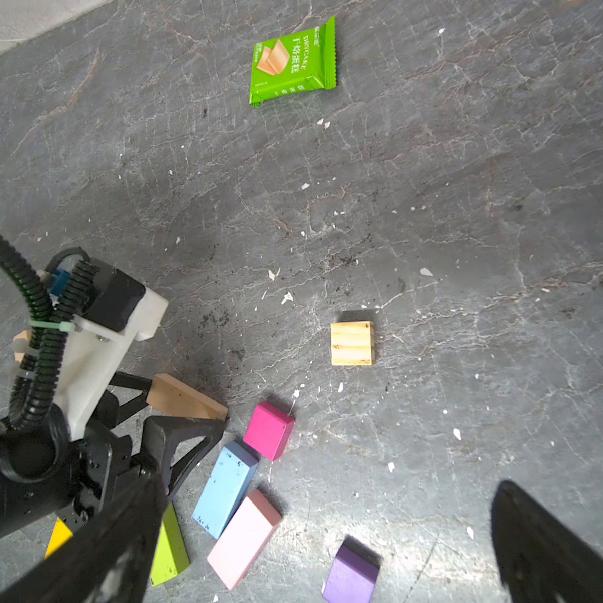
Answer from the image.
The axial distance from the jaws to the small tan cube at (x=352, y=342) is 14.1cm.
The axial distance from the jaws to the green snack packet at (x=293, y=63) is 28.0cm.
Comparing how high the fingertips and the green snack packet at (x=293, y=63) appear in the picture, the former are lower.
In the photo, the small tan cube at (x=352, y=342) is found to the right of the gripper.
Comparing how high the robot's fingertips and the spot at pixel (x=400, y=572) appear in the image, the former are higher.
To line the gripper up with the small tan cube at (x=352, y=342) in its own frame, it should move 2.0cm right and 4.6cm down.
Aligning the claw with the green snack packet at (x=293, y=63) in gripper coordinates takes 2.5cm left and 12.9cm up.
